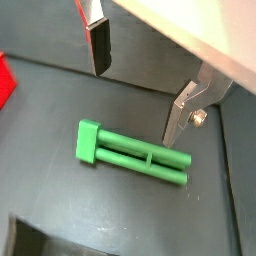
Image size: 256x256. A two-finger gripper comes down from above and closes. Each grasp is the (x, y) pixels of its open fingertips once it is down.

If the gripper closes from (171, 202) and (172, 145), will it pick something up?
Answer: No

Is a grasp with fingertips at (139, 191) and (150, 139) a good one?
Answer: Yes

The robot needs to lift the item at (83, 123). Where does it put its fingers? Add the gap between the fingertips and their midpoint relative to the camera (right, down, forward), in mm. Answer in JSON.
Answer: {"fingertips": [[128, 186], [134, 136]], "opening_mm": 59, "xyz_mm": [9, 34, 221]}

